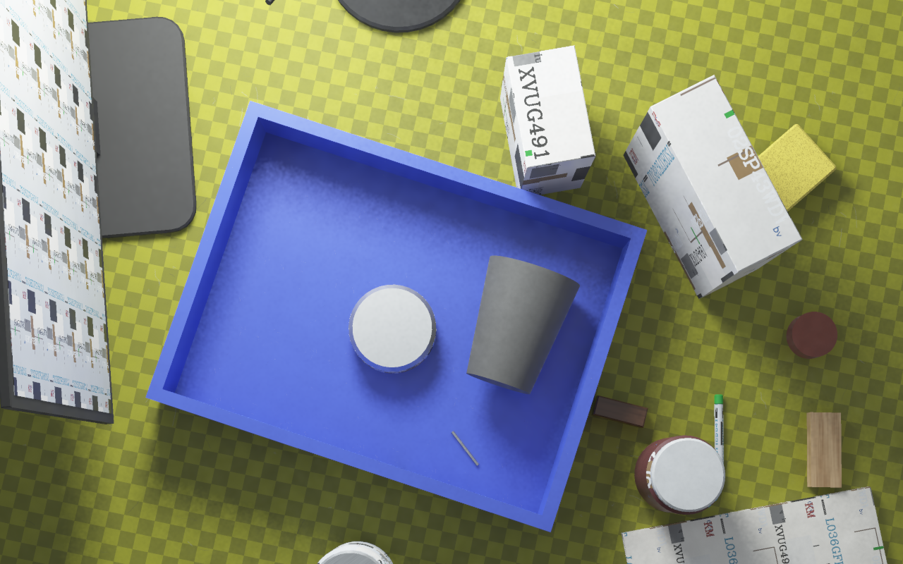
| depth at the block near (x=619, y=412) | 1.60 m. |
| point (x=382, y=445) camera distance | 1.61 m. |
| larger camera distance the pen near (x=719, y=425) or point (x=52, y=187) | The pen near (x=719, y=425). |
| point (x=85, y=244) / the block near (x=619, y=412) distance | 0.53 m. |
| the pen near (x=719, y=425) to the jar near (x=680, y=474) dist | 0.13 m. |
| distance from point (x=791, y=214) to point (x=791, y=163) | 0.06 m. |
